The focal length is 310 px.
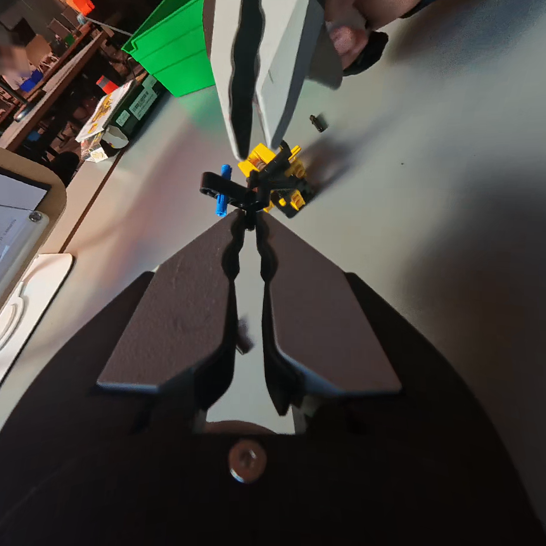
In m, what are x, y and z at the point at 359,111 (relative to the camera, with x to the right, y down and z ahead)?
(0.068, -0.131, 0.244)

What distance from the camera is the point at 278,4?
0.129m

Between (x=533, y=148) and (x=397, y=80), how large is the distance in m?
0.119

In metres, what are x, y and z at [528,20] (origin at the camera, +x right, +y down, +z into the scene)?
(0.165, -0.165, 0.201)

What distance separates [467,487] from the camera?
2.23 inches

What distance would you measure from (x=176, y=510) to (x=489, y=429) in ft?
0.185

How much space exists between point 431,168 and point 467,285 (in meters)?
0.077

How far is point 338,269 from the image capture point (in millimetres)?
99

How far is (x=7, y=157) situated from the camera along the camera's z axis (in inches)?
13.12

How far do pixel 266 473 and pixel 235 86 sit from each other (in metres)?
0.162

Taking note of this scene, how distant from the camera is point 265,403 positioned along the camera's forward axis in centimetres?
17.4

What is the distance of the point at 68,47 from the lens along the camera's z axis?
149.48 inches

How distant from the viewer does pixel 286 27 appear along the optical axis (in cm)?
12.6

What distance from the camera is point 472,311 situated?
14.6cm

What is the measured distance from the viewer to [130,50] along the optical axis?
425 mm

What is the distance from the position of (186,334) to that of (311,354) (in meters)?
0.030

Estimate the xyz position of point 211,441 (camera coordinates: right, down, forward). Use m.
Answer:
(-0.011, 0.028, 0.055)
